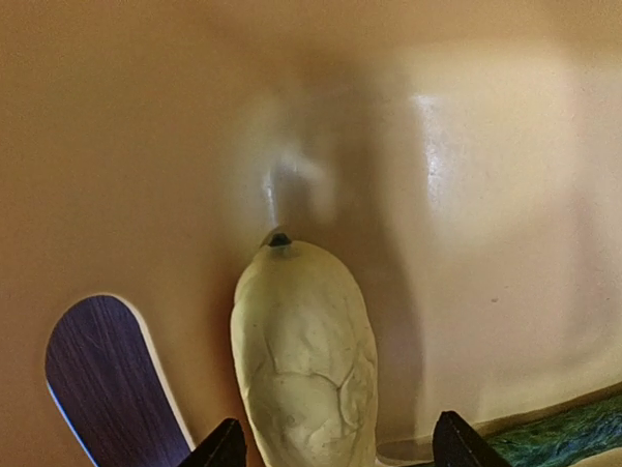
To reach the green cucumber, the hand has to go right.
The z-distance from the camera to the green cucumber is 4.5 in.
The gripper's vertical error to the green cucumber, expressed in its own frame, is 1.4 in down.
